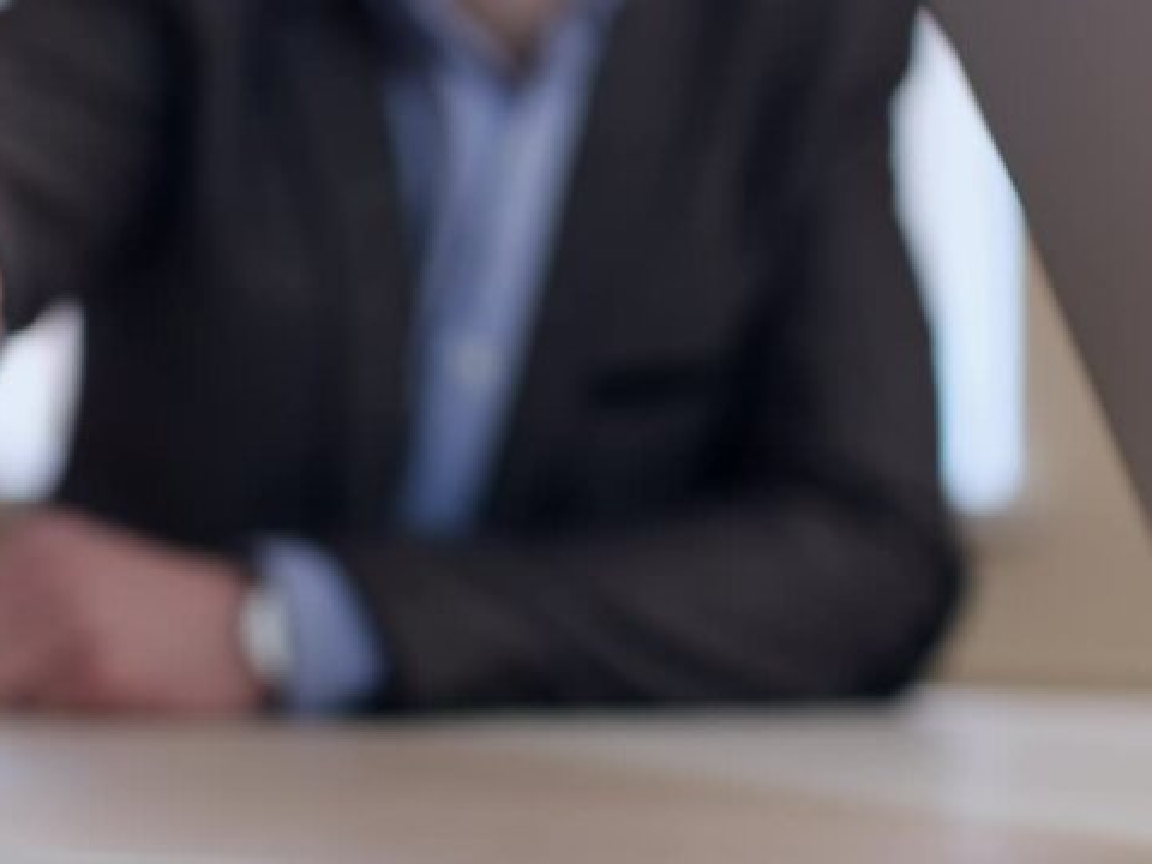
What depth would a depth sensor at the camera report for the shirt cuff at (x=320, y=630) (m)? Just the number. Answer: 1.21
